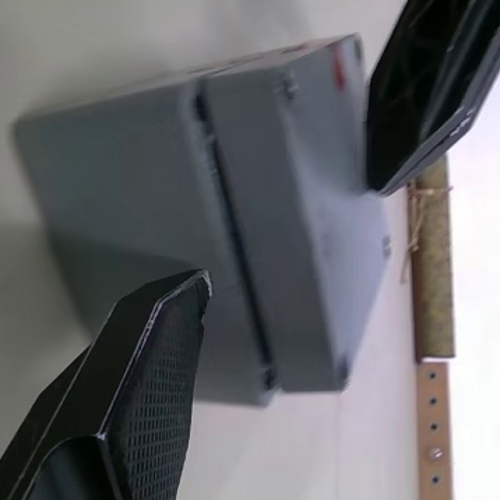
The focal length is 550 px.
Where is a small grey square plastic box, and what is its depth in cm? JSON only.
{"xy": [222, 168], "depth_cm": 10.2}
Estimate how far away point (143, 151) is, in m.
0.10
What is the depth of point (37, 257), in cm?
10.7
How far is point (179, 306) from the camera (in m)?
0.08
